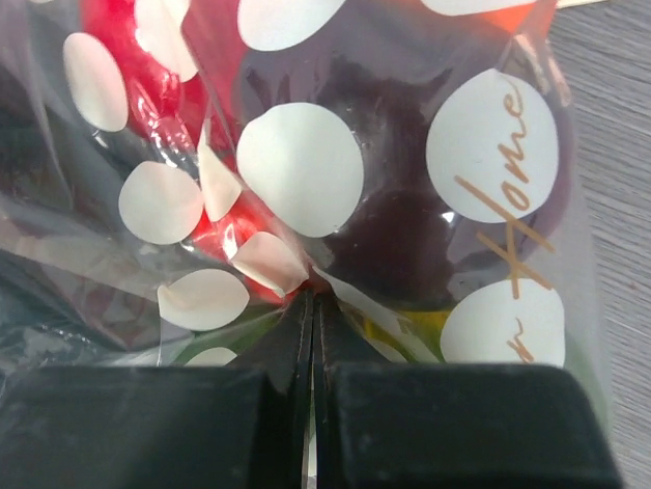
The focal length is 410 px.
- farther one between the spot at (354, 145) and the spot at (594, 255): the spot at (594, 255)
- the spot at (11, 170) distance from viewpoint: 15 cm
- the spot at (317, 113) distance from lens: 11 cm
